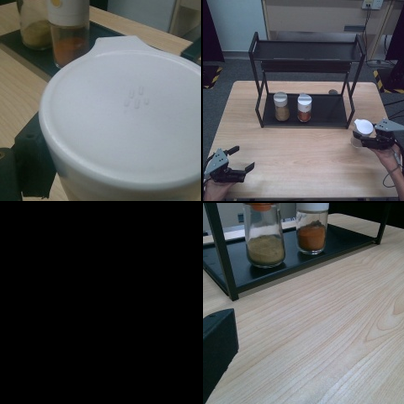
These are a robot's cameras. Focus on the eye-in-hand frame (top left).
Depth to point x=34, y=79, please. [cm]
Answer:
34.8 cm
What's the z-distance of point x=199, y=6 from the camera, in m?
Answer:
1.391 m
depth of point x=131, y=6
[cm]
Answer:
169.1 cm
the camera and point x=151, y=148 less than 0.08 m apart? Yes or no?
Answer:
yes
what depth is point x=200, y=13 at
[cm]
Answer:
195.1 cm
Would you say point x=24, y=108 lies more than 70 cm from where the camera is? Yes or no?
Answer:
no
